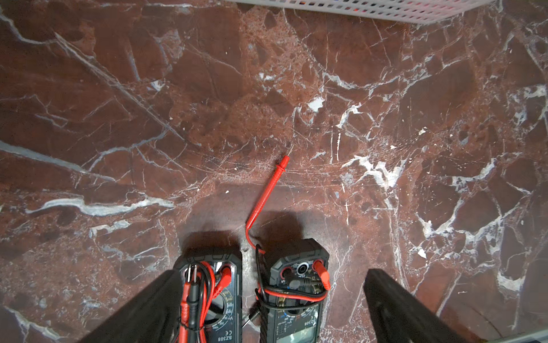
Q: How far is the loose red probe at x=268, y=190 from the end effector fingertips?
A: Estimated at 12.4 cm.
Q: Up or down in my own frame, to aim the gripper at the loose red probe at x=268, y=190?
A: It's down.
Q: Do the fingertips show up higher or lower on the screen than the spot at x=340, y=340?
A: In the frame, the fingertips appear higher than the spot at x=340, y=340.
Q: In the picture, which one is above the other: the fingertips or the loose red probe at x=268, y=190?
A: The loose red probe at x=268, y=190 appears above the fingertips in the picture.
